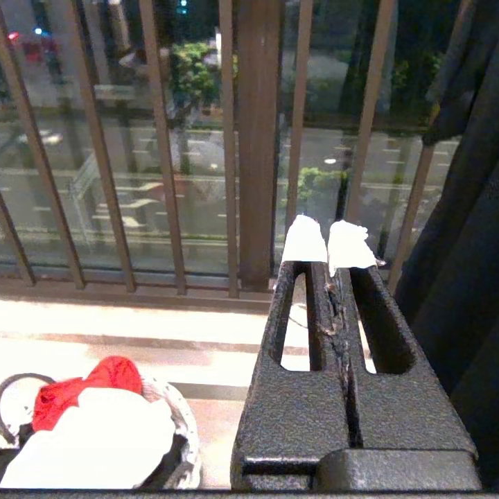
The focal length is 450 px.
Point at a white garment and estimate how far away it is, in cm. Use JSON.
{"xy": [101, 451], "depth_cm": 71.9}
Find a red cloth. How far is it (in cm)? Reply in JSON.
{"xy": [114, 375], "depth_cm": 88.4}
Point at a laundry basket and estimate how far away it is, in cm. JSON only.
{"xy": [154, 387], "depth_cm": 92.2}
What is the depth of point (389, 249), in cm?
104.8
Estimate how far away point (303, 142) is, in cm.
86.8
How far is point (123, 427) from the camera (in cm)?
75.6
